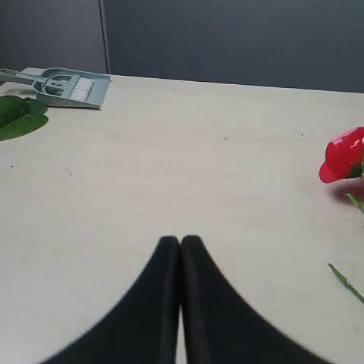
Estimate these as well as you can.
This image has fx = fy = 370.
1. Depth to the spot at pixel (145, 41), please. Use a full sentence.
The camera is separated from the spot at pixel (145, 41) by 909 mm.
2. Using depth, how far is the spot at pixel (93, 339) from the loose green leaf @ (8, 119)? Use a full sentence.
The 3D distance between the spot at pixel (93, 339) and the loose green leaf @ (8, 119) comes to 507 mm.
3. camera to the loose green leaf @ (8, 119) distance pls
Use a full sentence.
From the lens, the loose green leaf @ (8, 119) is about 508 mm away.
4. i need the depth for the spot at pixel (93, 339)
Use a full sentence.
The spot at pixel (93, 339) has a depth from the camera of 66 mm.
